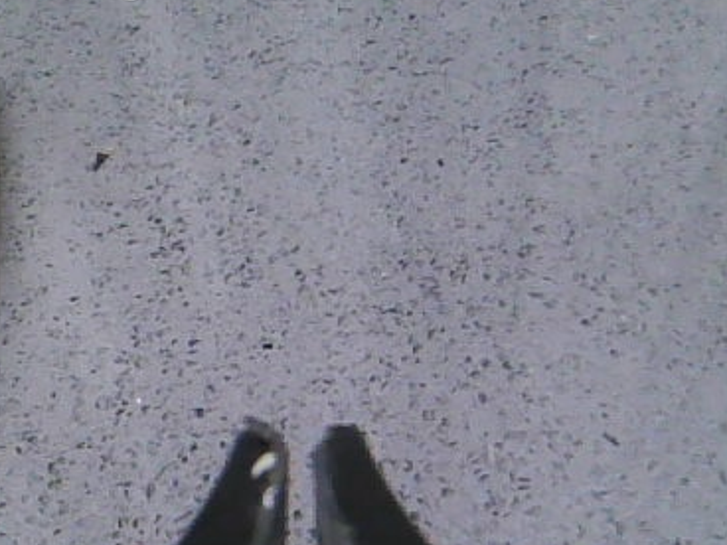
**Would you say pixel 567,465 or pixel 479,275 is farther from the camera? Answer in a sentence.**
Pixel 479,275, it's more distant.

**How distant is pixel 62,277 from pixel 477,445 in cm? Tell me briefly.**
roughly 12.5 cm

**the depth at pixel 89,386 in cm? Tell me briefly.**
24.6 cm, roughly.

